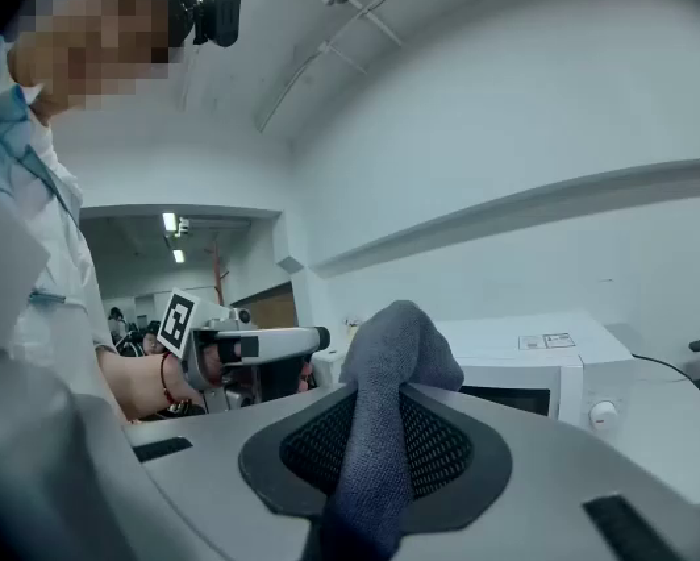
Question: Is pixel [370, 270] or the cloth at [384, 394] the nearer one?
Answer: the cloth at [384, 394]

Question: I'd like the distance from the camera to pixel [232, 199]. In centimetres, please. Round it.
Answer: 181 centimetres

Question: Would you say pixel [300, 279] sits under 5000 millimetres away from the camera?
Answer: yep

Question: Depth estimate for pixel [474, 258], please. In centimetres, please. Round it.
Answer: 104 centimetres

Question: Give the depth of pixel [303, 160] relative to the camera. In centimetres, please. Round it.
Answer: 213 centimetres

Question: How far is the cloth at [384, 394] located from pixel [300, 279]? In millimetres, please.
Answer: 2232 millimetres

